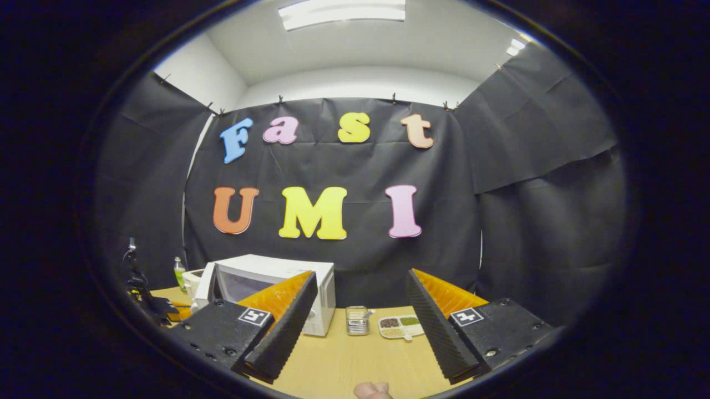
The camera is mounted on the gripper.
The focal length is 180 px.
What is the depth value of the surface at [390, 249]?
0.803 m
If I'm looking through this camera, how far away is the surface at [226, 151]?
0.846 m
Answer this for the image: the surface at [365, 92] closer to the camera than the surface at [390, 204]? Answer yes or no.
no
